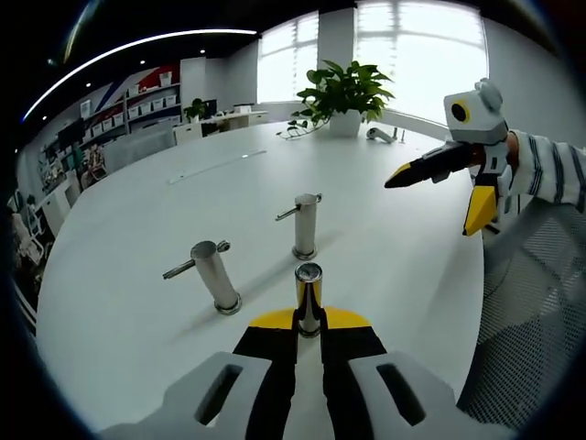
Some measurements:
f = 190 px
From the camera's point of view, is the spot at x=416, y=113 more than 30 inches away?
yes
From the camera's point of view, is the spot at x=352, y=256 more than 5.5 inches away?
yes
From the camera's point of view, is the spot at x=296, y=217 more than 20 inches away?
no
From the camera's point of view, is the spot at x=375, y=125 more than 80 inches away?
no
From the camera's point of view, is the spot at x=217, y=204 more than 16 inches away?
no
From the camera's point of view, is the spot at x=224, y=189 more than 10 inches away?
yes
